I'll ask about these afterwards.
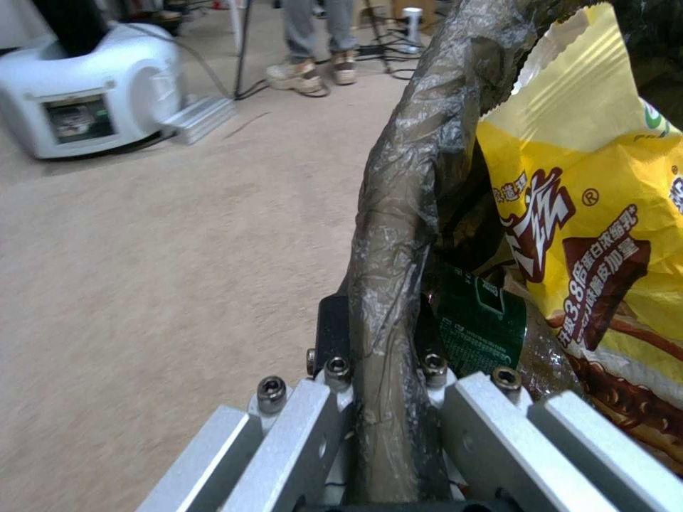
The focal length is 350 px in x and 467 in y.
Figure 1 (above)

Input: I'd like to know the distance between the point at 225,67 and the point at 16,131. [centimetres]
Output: 91.2
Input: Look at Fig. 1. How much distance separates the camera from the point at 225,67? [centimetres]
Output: 173.0
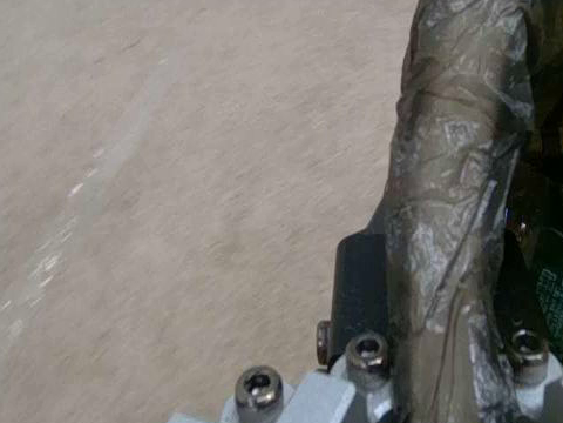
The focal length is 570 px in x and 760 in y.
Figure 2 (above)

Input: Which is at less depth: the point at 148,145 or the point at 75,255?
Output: point at 75,255
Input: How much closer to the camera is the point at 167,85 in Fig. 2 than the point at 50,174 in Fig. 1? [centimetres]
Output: 14.8
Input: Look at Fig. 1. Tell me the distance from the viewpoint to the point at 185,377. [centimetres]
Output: 55.4
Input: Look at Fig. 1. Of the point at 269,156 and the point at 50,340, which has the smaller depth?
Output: point at 50,340
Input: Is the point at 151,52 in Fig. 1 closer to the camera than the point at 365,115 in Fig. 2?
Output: Nope.
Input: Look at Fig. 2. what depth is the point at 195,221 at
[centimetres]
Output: 69.1
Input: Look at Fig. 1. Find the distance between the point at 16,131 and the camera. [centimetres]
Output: 103.6
